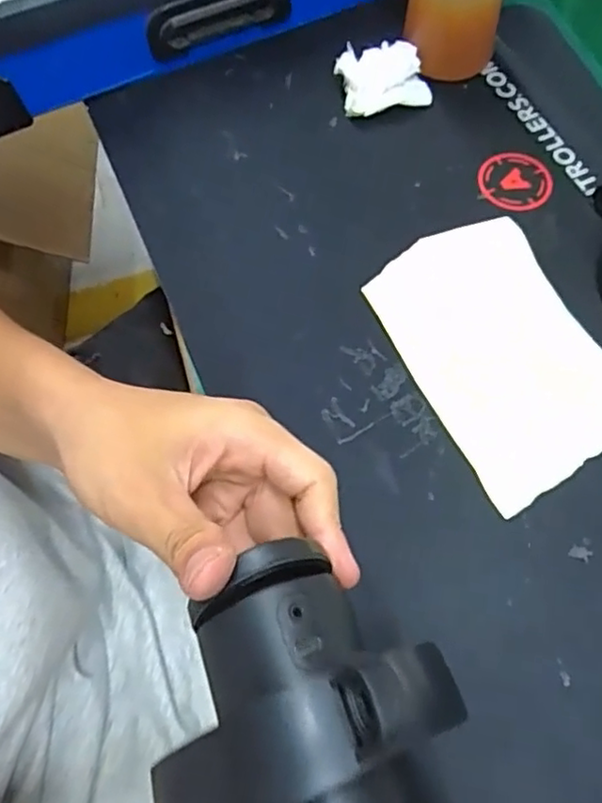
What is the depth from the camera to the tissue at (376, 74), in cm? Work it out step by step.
Opposite edges: (335, 75), (420, 60)
Actual size across the line of sight ≈ 6.1 cm
Size in pixels = √((420 − 335)² + (75 − 60)²) = 86 px
Focal length ≈ 630 px
Distance from the camera = focal length × actual size ÷ size in pixels = 630 × 6.1 ÷ 86 = 44.7 cm
